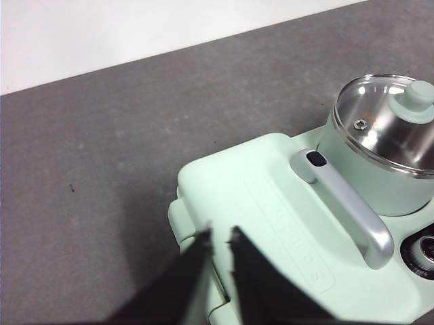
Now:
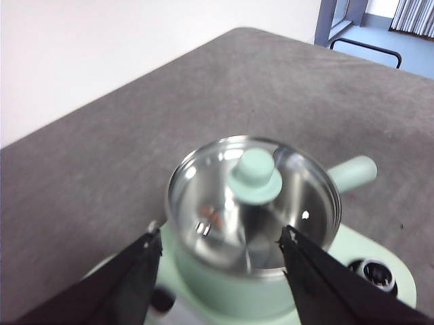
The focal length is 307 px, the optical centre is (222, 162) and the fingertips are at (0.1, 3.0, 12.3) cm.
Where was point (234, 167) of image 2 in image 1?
[397, 93]
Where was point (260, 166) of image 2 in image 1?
[425, 94]
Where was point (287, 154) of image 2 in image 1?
out of view
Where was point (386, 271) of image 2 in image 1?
out of view
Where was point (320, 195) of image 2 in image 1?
out of view
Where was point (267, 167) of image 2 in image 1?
[431, 97]
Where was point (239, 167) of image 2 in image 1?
[405, 92]
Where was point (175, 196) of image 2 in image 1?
[343, 99]
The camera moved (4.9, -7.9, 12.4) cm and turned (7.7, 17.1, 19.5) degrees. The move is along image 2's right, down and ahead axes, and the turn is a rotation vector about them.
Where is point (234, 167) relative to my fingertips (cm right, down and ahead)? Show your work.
Same point in image 1: (397, 93)
Lens distortion: small
Without the rotation = (397, 93) rotated by (-7.7, -17.1, -19.5) degrees = (268, 107)
Shift in y = 107 - 167 = -60 px
Pixels from centre = 107 - 162 = -55 px
Depth = (focal length * move down - pixels from centre * move ahead) / shift = (307 * (-7.9) - (-55) * 12.4) / (-60) = (-2425.3 - (-682)) / (-60) = -1743.3 / (-60) = 29.1 cm
Right of the camera = (x - centre x) * depth / focal length = (234 - 222) * 29.1 / 307 = 1.1 cm
Down from the camera = (y - centre y) * depth / focal length = (167 - 162) * 29.1 / 307 = 0.5 cm
Offset = (right, down, depth) - fingertips = (1.1, 0.5, 29.1) - (0.1, 3.0, 12.3) = (1.0, -2.5, 16.8) cm
Would the fingertips close on that exact spot? no
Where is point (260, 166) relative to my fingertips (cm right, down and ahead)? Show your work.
Same point in image 1: (425, 94)
Lens distortion: small
Without the rotation = (425, 94) rotated by (-7.7, -17.1, -19.5) degrees = (288, 101)
Shift in y = 101 - 166 = -65 px
Pixels from centre = 101 - 162 = -61 px
Depth = (focal length * move down - pixels from centre * move ahead) / shift = (307 * (-7.9) - (-61) * 12.4) / (-65) = (-2425.3 - (-756.4)) / (-65) = -1668.9 / (-65) = 25.7 cm
Right of the camera = (x - centre x) * depth / focal length = (260 - 222) * 25.7 / 307 = 3.2 cm
Down from the camera = (y - centre y) * depth / focal length = (166 - 162) * 25.7 / 307 = 0.3 cm
Offset = (right, down, depth) - fingertips = (3.2, 0.3, 25.7) - (0.1, 3.0, 12.3) = (3.1, -2.7, 13.4) cm
Would the fingertips close on that exact spot? no
